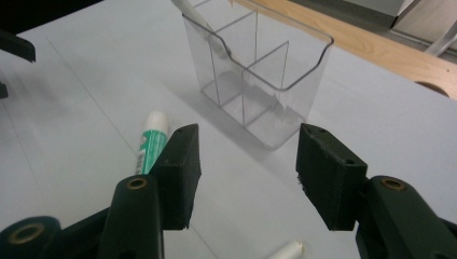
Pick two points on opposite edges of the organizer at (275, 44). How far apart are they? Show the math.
Physical size ≈ 13.3 cm
Edge pixels: (190, 44), (314, 98)
Apparent size = √((314 - 190)² + (98 - 44)²) = 135 px
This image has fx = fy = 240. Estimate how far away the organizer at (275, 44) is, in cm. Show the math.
Depth = focal length · physical size / apparent size = 240 · 13.3 / 135 = 23.6 cm
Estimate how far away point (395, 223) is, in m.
0.053
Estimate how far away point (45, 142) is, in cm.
26.7
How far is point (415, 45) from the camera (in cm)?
129.1
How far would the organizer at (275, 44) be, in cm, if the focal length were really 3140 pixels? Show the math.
Depth = focal length · physical size / apparent size = 3140 · 13.3 / 135 = 309.3 cm
